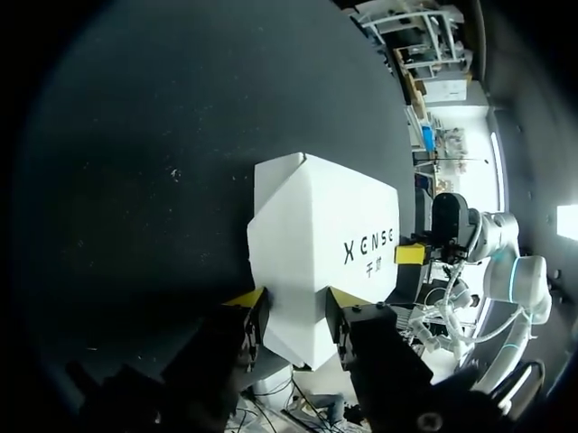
depth of the point at <401, 299> (cm): 105
viewer distance to the point at <384, 166> (cm): 31
distance the point at <305, 233> to the point at <384, 166> (cm): 28
the point at <238, 139> distance from lens (cm): 11
distance camera to the point at <305, 233> (cm): 10
